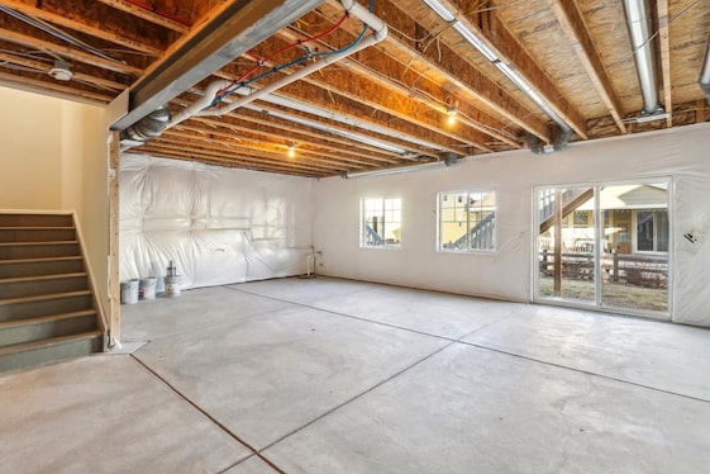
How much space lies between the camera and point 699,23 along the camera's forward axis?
224cm

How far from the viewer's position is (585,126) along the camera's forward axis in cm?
447

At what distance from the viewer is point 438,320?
14.3 ft

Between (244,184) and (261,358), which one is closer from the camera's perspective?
(261,358)

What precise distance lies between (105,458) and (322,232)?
261 inches

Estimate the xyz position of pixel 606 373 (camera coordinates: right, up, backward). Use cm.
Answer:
(212, -114, -274)

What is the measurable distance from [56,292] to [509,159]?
20.6 feet

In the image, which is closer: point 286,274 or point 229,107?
point 229,107

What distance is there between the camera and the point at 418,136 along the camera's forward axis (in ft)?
14.9

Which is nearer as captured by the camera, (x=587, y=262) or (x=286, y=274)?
(x=587, y=262)

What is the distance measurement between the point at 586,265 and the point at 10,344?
806 centimetres

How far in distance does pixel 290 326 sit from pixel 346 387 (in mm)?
1726

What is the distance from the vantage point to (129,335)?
3.93 meters

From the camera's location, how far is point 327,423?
7.05 feet

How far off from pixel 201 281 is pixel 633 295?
7891 millimetres

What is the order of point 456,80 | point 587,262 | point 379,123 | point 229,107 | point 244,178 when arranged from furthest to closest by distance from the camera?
point 244,178, point 587,262, point 379,123, point 229,107, point 456,80

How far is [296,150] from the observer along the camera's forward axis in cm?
550

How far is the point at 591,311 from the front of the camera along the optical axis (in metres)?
4.62

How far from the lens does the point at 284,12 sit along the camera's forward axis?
1.57 m

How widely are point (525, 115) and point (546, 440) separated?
3371mm

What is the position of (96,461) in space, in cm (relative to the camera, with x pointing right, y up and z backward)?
(-136, -119, -186)

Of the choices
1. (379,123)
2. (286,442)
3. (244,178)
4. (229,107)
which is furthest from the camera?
(244,178)

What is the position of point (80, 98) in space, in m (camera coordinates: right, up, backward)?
(-2.61, 1.33, -3.26)
